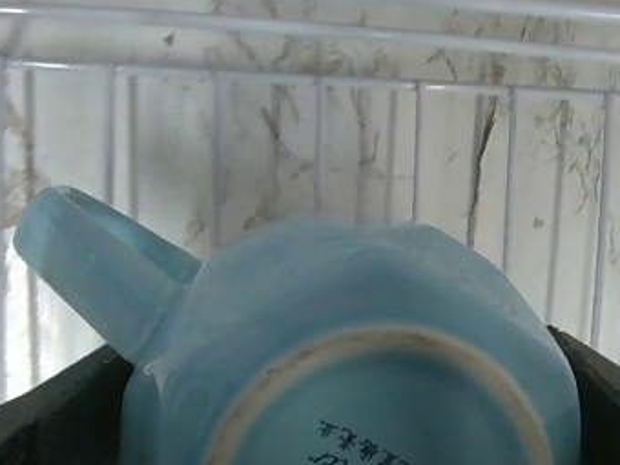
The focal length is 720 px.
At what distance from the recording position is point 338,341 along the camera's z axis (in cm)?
8.7

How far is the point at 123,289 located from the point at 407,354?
0.178 ft

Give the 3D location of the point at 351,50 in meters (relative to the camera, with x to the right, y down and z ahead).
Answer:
(0.013, -0.057, 0.227)

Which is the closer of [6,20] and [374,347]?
[374,347]

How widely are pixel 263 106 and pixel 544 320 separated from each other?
4.71 inches

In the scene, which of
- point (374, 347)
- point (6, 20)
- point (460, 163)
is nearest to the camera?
point (374, 347)

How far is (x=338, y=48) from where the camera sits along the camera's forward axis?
0.742ft

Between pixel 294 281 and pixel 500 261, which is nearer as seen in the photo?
pixel 294 281

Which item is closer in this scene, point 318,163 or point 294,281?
point 294,281

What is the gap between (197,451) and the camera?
0.088 meters

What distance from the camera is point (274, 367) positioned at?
0.087 metres

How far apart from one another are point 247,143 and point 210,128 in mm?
12

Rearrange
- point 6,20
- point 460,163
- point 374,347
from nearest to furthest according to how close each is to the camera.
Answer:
point 374,347, point 6,20, point 460,163

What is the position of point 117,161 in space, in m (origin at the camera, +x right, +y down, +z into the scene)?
(-0.058, -0.021, 0.222)

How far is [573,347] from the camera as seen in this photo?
129 millimetres

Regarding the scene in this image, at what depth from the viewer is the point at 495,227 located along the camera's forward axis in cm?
23.8

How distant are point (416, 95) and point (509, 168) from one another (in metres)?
0.040

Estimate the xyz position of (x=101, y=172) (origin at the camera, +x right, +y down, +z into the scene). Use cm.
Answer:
(-6.3, -1.8, 22.1)

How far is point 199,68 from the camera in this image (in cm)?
22.2

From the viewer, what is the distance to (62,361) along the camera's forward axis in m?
0.225

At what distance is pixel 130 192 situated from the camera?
22.3cm

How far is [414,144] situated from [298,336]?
15.4 cm

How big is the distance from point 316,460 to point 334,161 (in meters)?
0.149
